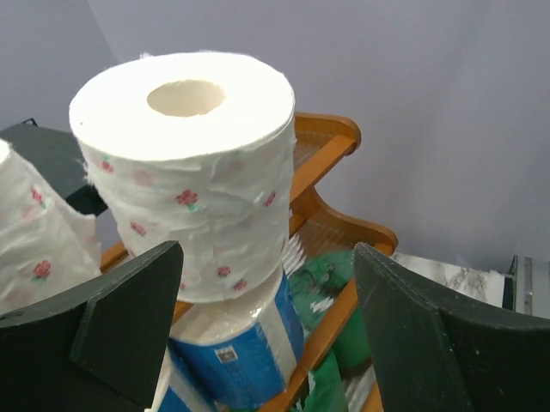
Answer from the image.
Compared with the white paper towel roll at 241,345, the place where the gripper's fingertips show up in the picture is higher.
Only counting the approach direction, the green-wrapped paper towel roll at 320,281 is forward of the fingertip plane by 11.1 centimeters.
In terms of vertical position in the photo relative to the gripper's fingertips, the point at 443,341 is further down.
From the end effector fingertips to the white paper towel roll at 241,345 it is 11.8 centimeters.
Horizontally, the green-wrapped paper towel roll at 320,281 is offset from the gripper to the right.
